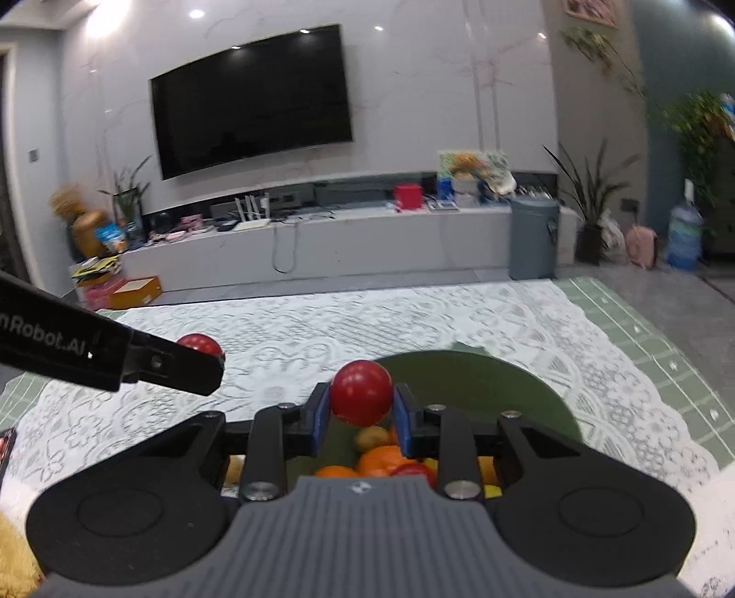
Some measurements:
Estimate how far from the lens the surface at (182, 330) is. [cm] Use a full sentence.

The camera is separated from the surface at (182, 330) by 55.0 cm.

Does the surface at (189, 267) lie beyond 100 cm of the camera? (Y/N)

Y

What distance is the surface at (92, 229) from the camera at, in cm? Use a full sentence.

The distance between the lens and the surface at (92, 229) is 180.8 cm.

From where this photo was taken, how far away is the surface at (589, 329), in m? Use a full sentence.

In this image, the depth of the surface at (589, 329) is roughly 0.420 m.

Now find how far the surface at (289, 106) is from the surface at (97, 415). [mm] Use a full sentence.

distance from the surface at (97, 415) to the surface at (289, 106) is roughly 1743 mm

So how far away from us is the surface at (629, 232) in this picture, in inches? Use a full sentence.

The surface at (629, 232) is at a depth of 63.7 in.

